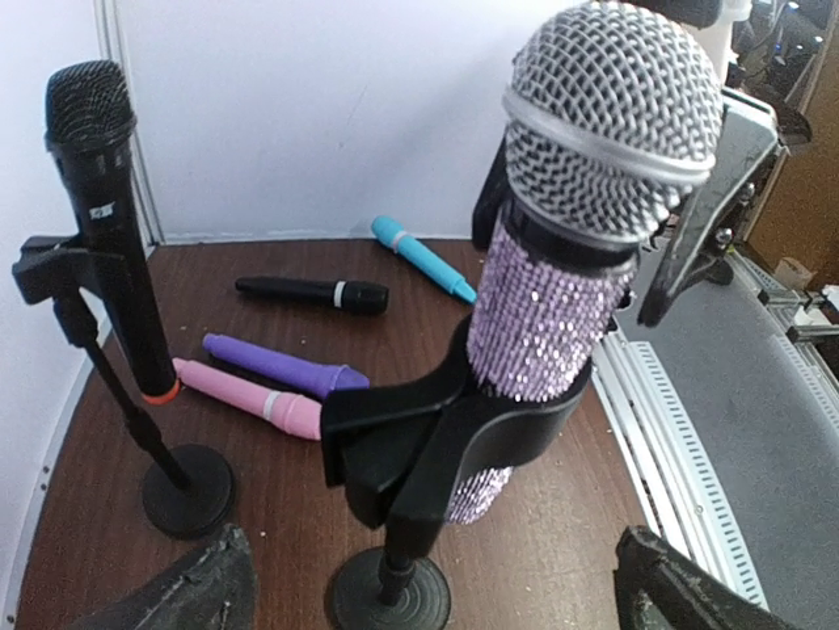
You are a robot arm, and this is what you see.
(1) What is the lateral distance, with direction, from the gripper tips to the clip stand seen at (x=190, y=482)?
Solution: My estimate is 0.254 m to the left.
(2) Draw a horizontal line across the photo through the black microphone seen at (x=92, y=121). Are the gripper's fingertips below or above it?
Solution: In the photo, the gripper's fingertips are below the black microphone seen at (x=92, y=121).
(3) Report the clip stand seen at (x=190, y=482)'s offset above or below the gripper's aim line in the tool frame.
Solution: It's 0.221 m down.
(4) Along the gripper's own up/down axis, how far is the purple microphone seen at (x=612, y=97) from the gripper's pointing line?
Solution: Move 0.098 m up.
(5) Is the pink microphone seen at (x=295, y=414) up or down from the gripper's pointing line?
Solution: Go down.
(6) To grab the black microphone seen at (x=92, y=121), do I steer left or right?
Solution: Hmm, left.
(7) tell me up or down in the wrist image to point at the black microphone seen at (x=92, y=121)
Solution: Up, in its own frame.
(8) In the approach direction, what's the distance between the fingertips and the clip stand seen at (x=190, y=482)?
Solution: About 0.228 m along the axis.
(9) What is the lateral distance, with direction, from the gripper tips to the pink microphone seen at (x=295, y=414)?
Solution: It's 0.150 m to the left.
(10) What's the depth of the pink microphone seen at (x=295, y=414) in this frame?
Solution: Roughly 0.451 m.
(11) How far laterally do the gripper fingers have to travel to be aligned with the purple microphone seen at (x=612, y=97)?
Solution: It comes to 0.038 m to the right.
